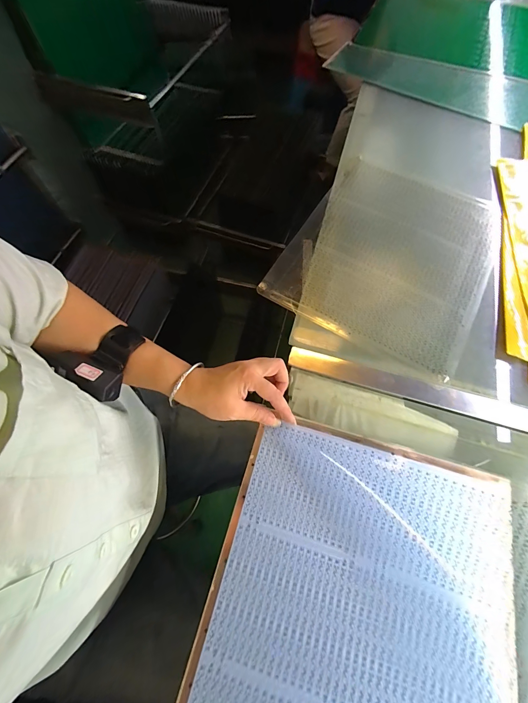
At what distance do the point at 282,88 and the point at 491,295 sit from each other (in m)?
1.540

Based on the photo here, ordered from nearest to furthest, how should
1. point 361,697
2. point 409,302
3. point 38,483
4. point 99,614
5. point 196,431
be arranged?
point 38,483
point 361,697
point 99,614
point 409,302
point 196,431

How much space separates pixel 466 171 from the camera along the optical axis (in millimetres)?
562

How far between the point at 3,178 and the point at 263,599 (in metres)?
1.267

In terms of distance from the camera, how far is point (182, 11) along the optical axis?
105.9cm

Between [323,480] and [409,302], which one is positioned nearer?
[323,480]

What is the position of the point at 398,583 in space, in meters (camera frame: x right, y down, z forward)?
(0.140, 0.240, 0.319)

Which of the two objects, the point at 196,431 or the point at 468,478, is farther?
the point at 196,431

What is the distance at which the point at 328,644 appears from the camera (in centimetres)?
30.6

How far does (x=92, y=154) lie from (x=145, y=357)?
110.1 cm

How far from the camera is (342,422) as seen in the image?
1.286 feet

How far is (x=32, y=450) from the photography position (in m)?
0.189

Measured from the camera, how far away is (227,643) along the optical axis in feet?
1.001

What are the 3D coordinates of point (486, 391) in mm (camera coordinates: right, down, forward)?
(295, 52, 399)

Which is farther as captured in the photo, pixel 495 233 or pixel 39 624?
pixel 495 233

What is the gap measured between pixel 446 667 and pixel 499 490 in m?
0.177

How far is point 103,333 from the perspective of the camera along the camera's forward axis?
0.337m

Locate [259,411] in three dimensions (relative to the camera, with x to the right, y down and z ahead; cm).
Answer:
(-0.6, 7.3, 36.9)

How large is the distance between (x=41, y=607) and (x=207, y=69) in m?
1.862

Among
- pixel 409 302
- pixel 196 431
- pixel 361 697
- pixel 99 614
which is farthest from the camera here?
pixel 196 431

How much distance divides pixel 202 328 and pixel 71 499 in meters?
0.985

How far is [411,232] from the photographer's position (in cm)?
51.2

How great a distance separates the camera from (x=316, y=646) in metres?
0.305
